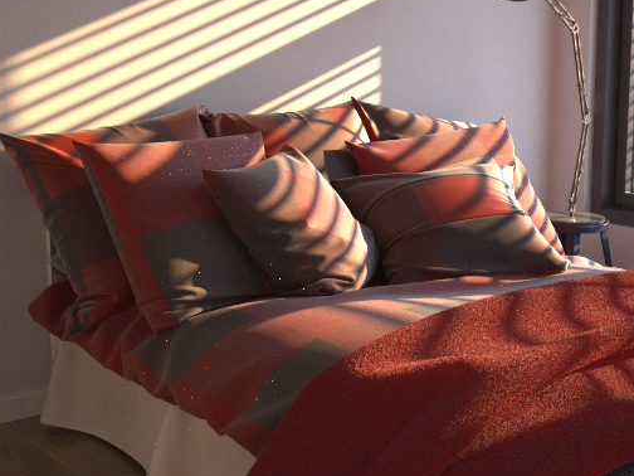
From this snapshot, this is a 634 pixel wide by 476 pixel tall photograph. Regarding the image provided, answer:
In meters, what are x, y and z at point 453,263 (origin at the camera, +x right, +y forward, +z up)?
(0.43, 3.46, -0.08)

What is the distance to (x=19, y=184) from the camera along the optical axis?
12.1 feet

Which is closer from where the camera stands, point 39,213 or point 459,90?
point 39,213

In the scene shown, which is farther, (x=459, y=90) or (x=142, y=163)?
(x=459, y=90)

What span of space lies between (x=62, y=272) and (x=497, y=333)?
1.65 meters

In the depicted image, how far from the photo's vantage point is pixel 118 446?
3.49 meters

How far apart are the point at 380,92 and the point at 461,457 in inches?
101

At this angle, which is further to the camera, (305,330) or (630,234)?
(630,234)

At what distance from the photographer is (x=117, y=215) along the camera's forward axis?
3.24 metres

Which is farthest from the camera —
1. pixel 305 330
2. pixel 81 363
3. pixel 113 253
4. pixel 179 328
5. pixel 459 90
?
pixel 459 90

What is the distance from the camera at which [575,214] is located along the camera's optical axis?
4.79m

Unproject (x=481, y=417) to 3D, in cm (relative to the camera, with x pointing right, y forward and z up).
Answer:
(33, 220, -35)

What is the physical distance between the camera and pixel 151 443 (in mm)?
3304

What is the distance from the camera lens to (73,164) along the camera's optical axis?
3.43 metres

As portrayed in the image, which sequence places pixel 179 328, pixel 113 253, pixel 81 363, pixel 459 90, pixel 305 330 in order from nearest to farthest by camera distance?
pixel 305 330 < pixel 179 328 < pixel 113 253 < pixel 81 363 < pixel 459 90

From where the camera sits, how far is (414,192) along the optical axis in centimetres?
364

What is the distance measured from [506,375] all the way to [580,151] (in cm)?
264

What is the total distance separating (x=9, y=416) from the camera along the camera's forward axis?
3.78 metres

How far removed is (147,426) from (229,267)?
529 millimetres

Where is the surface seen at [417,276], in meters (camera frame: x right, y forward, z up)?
(0.31, 3.44, -0.12)

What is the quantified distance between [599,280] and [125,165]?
1388 millimetres

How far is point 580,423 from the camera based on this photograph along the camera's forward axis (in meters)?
2.25

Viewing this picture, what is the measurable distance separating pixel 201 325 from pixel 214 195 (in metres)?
0.41
